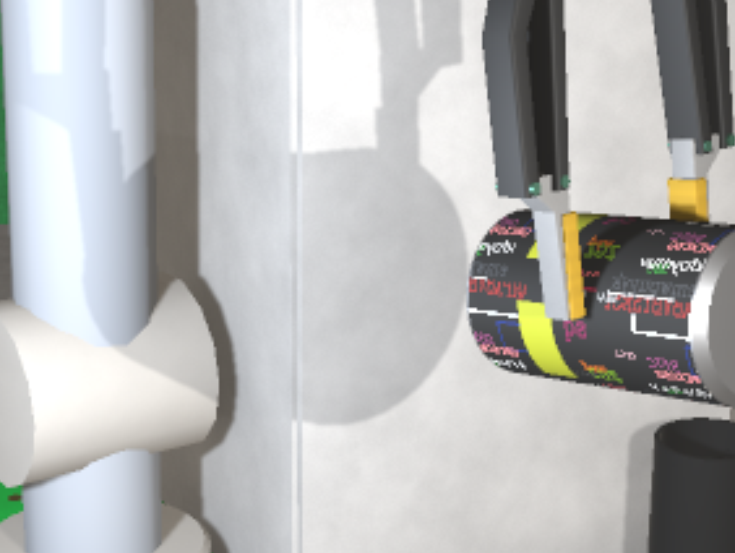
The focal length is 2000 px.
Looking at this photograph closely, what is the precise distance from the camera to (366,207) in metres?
1.111

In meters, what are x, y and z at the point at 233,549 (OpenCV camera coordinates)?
(-0.083, 0.169, 1.250)

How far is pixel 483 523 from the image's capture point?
120.9 cm

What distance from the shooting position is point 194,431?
3.904ft

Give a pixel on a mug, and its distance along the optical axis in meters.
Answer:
(705,525), 1.157 meters

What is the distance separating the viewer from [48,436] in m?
1.126

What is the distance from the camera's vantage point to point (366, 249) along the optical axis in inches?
44.03

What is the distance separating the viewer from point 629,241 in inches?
28.66

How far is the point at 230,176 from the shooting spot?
3.846 ft

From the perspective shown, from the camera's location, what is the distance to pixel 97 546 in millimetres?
1180
